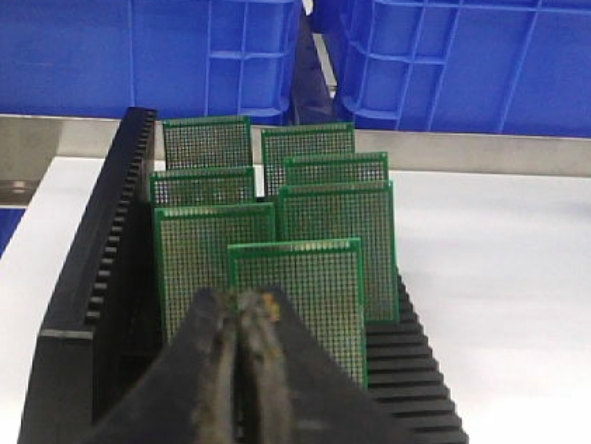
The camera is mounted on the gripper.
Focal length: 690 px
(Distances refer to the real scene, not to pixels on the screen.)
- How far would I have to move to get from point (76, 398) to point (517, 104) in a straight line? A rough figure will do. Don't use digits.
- forty-six centimetres
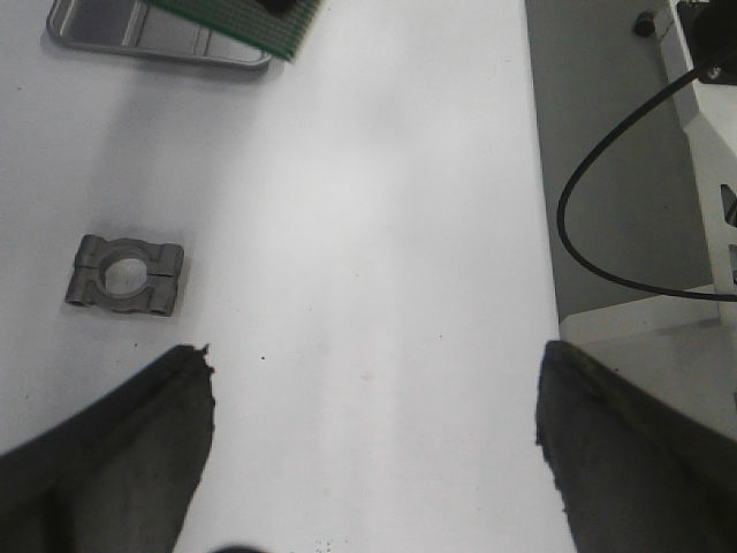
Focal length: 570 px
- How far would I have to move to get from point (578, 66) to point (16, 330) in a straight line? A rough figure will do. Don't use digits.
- one hundred fourteen centimetres
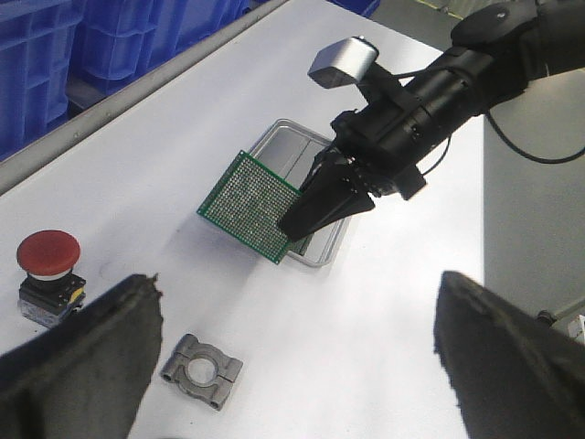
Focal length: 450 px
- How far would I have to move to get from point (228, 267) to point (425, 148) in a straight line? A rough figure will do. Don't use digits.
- twenty-one centimetres
